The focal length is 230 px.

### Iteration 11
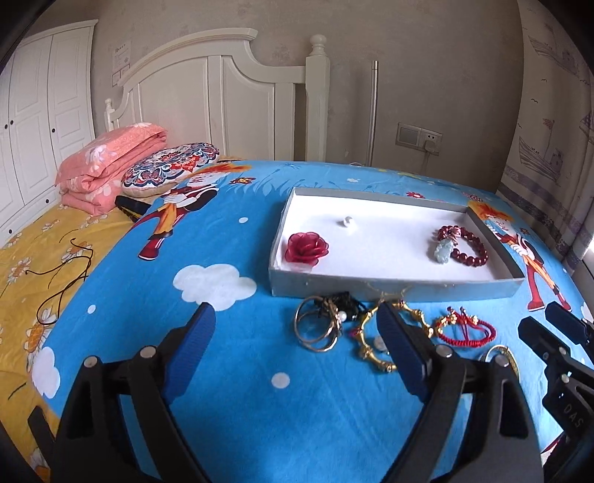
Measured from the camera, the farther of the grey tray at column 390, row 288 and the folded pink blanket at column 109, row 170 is the folded pink blanket.

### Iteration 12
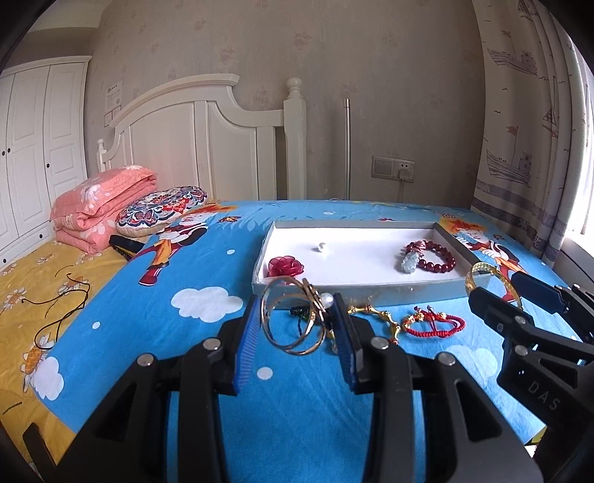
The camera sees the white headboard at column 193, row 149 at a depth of 94.9 centimeters.
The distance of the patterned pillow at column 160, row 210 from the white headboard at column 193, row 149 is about 46.8 centimeters.
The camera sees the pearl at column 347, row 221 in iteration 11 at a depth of 28.4 centimeters.
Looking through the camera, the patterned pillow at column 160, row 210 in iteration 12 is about 63.9 centimeters away.
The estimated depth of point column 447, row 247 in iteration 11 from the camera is 23.2 centimeters.
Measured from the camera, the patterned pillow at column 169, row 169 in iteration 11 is 58.5 centimeters away.
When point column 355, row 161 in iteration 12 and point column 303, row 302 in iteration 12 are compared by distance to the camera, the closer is point column 303, row 302 in iteration 12.
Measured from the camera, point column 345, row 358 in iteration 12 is 7.5 centimeters away.
